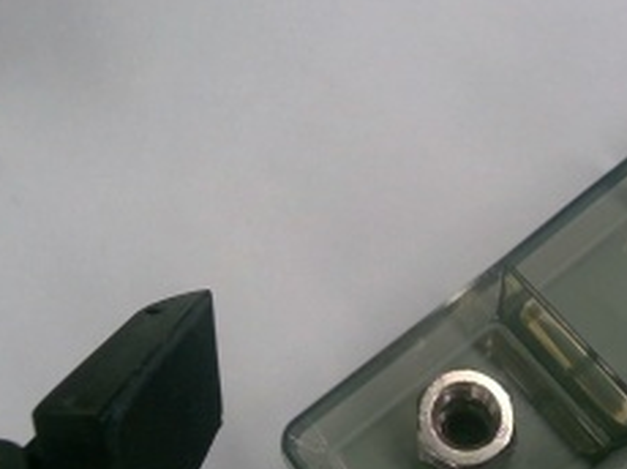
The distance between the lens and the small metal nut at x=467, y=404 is 16 cm.
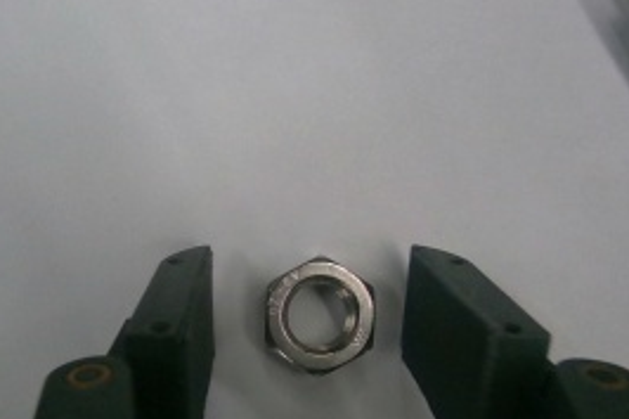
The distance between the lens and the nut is 10 cm.
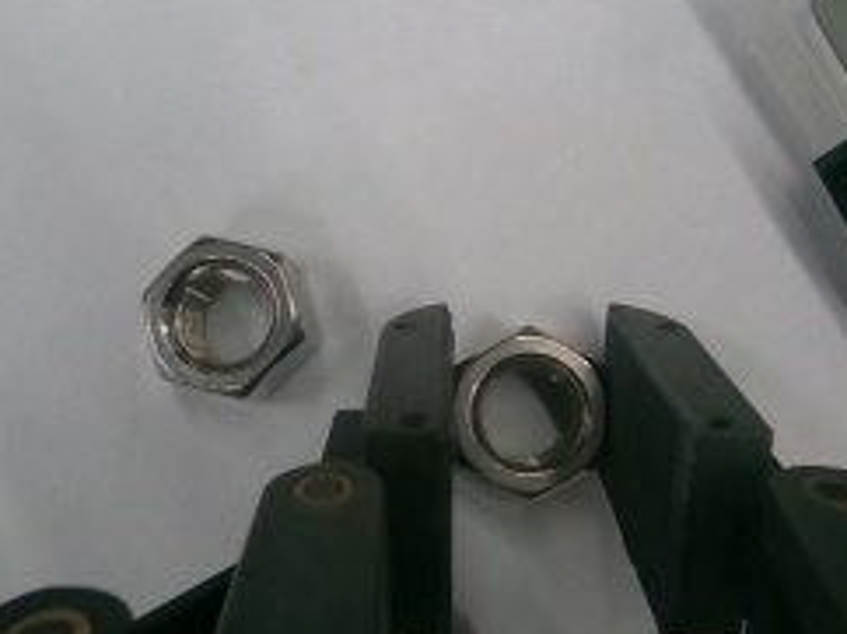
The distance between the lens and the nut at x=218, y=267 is 10 cm.
